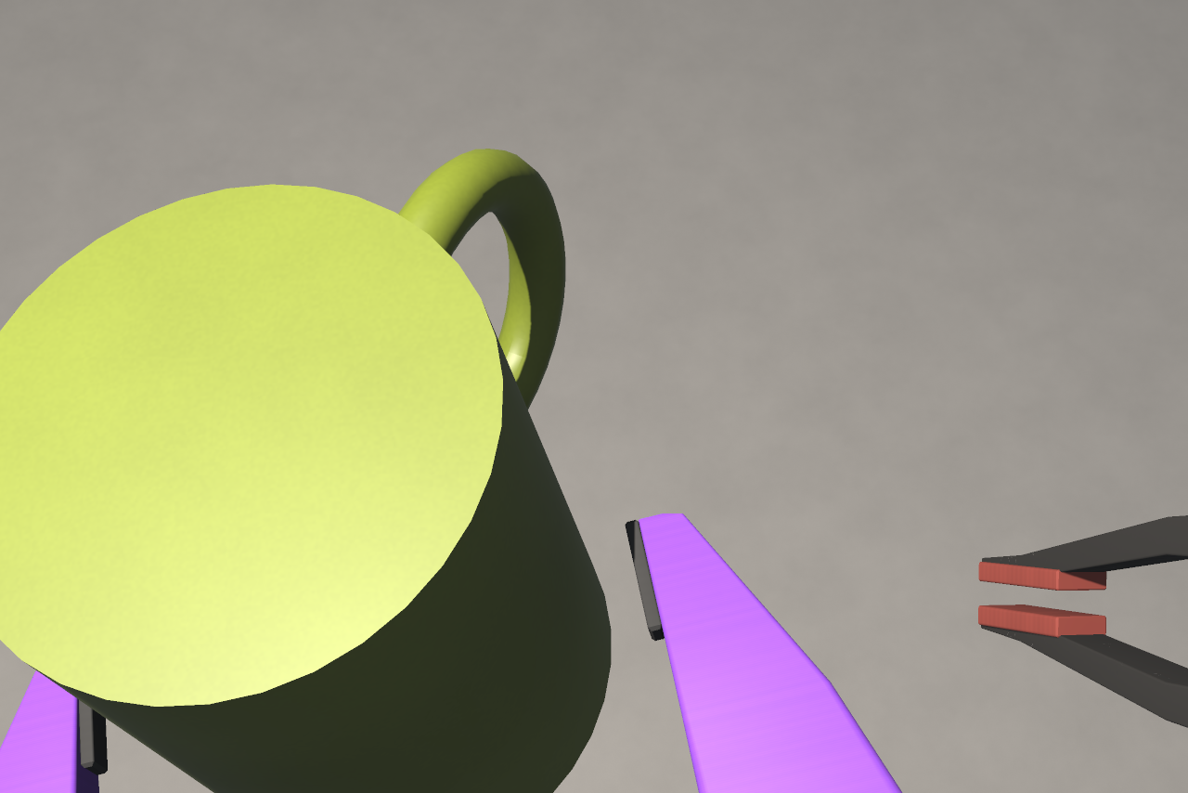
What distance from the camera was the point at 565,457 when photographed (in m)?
1.46

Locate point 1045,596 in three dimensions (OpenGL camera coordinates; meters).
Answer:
(0.395, -0.175, -1.396)

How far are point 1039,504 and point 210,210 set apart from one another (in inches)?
51.33

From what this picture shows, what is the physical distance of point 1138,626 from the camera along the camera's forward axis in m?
1.38

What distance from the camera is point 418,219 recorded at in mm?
234

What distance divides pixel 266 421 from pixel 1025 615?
1.094 feet

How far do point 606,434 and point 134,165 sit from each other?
56.3 centimetres

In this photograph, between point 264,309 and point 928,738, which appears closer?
point 264,309

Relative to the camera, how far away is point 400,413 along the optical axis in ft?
0.65

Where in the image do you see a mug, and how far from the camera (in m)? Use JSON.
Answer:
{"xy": [304, 492], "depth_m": 0.196}

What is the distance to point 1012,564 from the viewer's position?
0.49 m

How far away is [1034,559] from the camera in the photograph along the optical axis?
18.90 inches

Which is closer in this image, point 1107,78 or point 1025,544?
point 1025,544

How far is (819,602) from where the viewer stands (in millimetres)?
1395

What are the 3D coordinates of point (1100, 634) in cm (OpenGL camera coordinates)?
(15.0, -7.1, -47.3)

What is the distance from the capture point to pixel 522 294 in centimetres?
28.0

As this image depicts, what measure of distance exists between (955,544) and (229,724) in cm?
128.3

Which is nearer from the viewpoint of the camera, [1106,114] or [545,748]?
[545,748]
